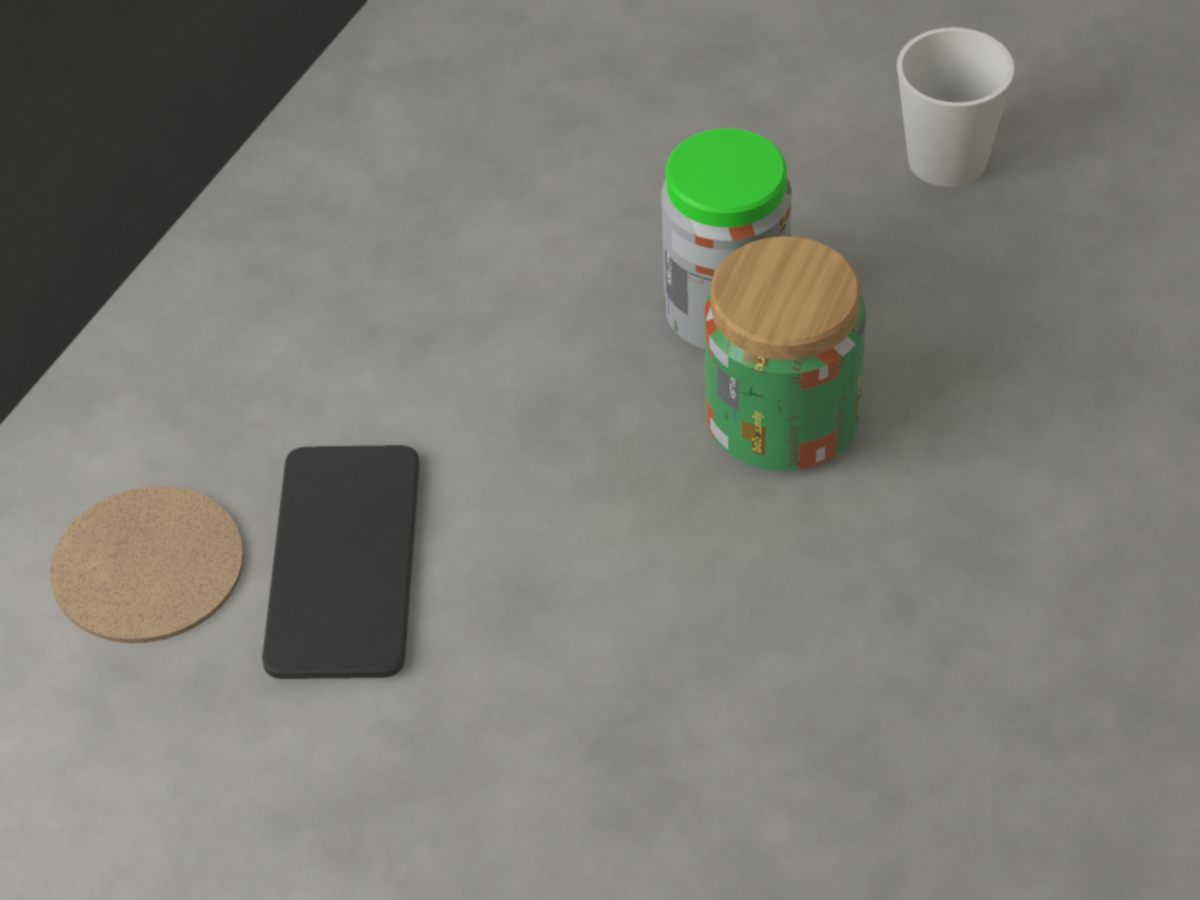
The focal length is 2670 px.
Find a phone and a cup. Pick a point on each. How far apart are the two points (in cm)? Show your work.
Phone: pixel (342, 563), depth ≈ 143.2 cm
Cup: pixel (952, 102), depth ≈ 154.7 cm
Gap across the image ≈ 43.1 cm
Depth gap = 154.7 − 143.2 = 11.5 cm
Total distance = √(gap across the image² + depth gap²) = √(43.1² + 11.5²) = 44.6 cm
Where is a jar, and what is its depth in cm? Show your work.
Pixel: (716, 215)
Edge pixels: (663, 240), (790, 236)
Size in pixels = √((790 − 663)² + (240 − 236)²) = 127 px
Real size ≈ 7.0 cm
Distance = focal length × real size / size in pixels = 2670 × 7.0 / 127 = 147.2 cm
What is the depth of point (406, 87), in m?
1.685
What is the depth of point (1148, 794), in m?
1.329
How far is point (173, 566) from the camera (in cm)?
144.1
